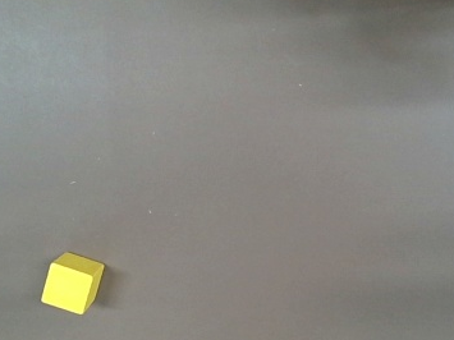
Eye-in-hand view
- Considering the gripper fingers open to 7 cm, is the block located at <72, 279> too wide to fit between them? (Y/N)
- N
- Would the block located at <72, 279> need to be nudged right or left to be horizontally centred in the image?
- right
